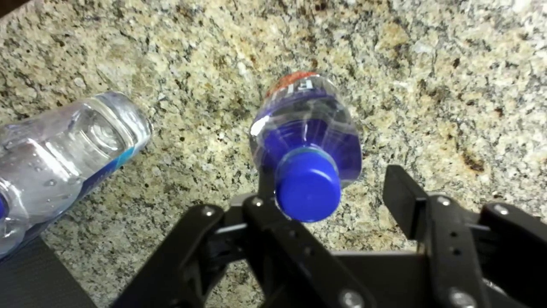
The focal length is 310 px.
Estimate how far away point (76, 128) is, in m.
0.24
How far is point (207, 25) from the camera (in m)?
0.29
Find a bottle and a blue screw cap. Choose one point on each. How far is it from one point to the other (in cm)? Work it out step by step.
Bottle: at (67, 146), depth ≈ 21.8 cm
Blue screw cap: at (308, 187), depth ≈ 13.6 cm
Offset in the image plane ≈ 16.1 cm
Depth offset = 21.8 - 13.6 = 8.2 cm
Total distance = sqrt(offset in the image plane^2 + depth offset^2) = sqrt(16.1^2 + 8.2^2) = 18.1 cm
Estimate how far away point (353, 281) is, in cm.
7.4
